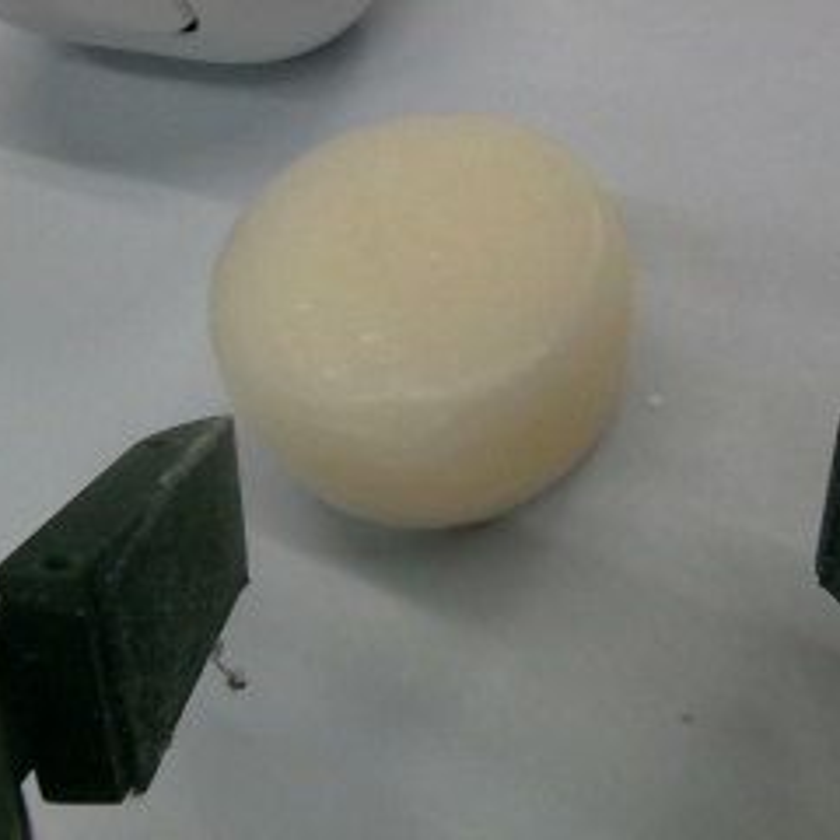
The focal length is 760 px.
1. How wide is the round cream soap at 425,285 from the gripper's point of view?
2.5 inches.
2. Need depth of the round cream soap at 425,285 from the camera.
4.2 inches.
